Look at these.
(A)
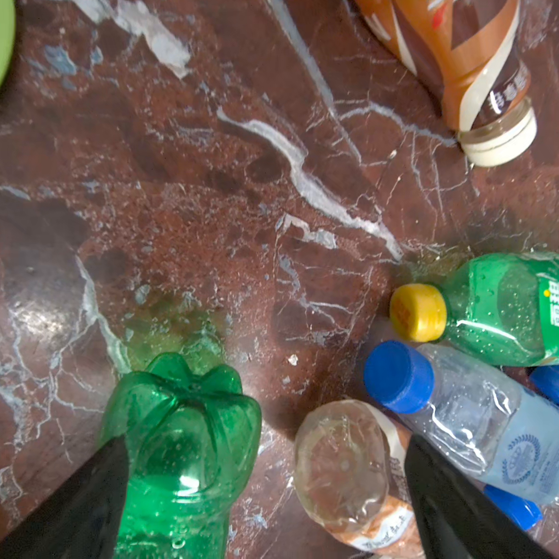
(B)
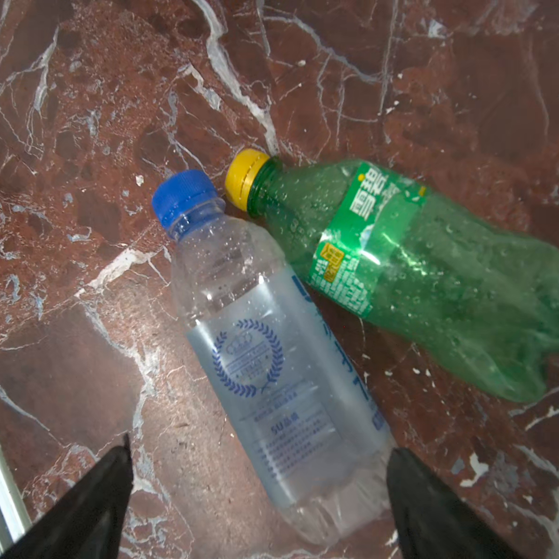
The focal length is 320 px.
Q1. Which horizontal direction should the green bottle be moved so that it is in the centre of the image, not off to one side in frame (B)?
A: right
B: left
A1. B: left

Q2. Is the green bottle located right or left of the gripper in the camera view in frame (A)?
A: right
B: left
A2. A: right

